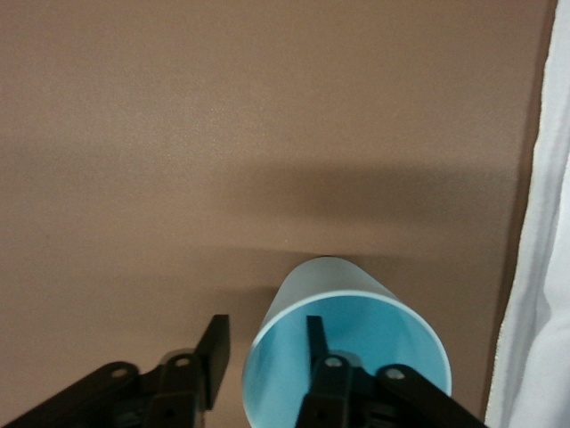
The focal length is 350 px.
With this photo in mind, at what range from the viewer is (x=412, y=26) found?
0.182m

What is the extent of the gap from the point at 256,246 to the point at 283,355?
6.1 centimetres

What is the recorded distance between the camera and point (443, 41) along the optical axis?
18.3cm

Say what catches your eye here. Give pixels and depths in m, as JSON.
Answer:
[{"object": "blue cup", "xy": [343, 352], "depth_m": 0.127}]

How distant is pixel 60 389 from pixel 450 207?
263 millimetres

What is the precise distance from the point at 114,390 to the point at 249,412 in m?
0.049

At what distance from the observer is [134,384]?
0.108m

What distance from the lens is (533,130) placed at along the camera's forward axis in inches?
7.44

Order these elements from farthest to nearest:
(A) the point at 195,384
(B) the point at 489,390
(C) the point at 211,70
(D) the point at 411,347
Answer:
1. (B) the point at 489,390
2. (C) the point at 211,70
3. (D) the point at 411,347
4. (A) the point at 195,384

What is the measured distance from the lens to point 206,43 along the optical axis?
0.605 feet

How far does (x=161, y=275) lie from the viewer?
0.204 m

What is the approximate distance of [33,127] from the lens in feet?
0.629

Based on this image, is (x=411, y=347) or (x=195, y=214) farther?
(x=195, y=214)

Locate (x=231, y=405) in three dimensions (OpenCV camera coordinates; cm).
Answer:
(-3.6, 11.8, 21.6)

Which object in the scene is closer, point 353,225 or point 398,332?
point 398,332

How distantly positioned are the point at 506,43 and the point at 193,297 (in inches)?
8.81

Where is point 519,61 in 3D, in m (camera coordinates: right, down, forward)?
(0.125, -0.084, 0.184)

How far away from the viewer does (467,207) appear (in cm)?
19.6
